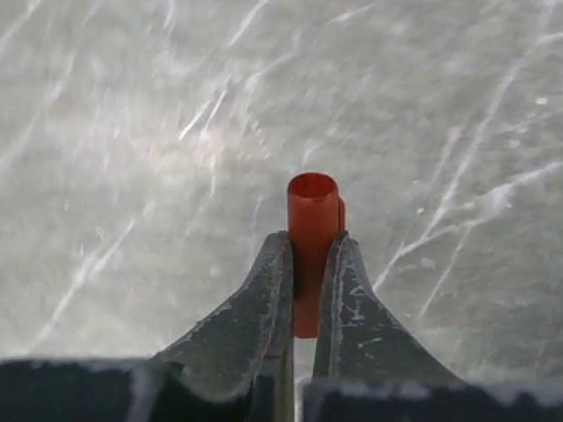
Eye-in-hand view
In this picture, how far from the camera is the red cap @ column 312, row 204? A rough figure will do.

I'd estimate 5 inches.

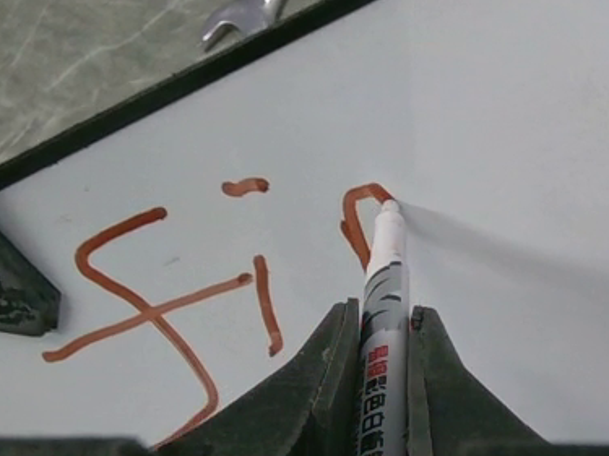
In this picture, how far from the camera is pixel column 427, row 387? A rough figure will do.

I'd estimate 4 inches.

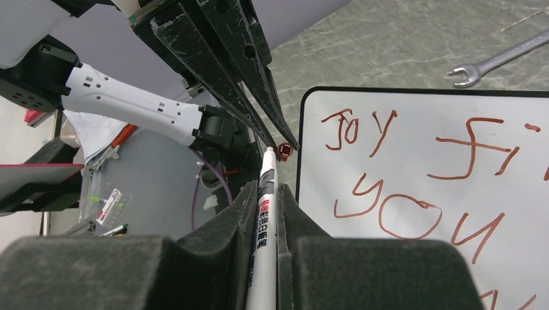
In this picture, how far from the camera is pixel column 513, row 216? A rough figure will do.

I'd estimate 11 inches.

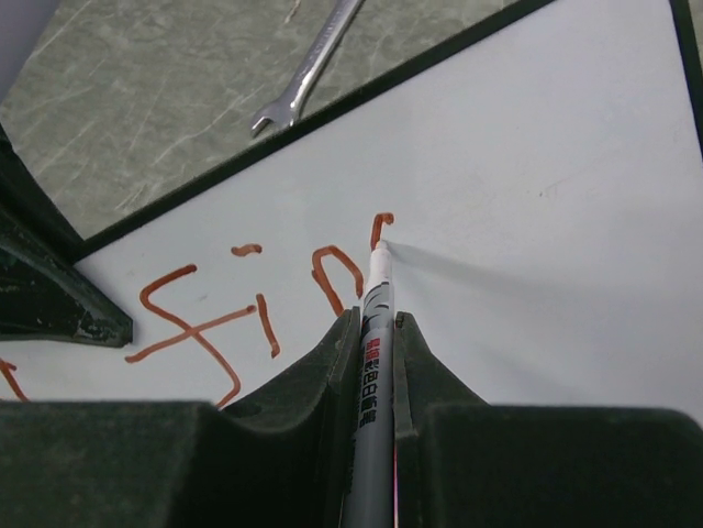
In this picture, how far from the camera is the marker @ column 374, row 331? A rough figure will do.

I'd estimate 5 inches.

